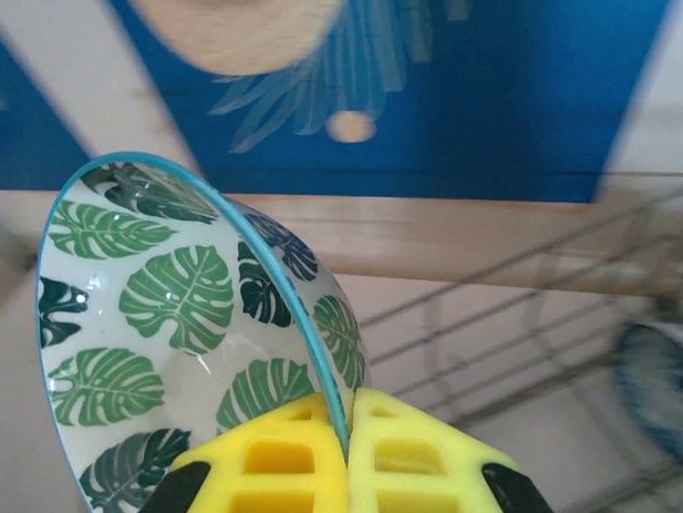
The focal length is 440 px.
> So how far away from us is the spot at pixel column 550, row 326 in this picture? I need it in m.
0.451m
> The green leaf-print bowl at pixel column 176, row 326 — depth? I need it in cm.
15.2cm
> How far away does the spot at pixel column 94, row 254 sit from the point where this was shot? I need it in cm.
13.4cm
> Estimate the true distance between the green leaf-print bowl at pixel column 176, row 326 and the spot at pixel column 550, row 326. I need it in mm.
410mm
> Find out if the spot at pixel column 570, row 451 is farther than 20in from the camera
no
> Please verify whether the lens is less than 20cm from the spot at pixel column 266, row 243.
yes
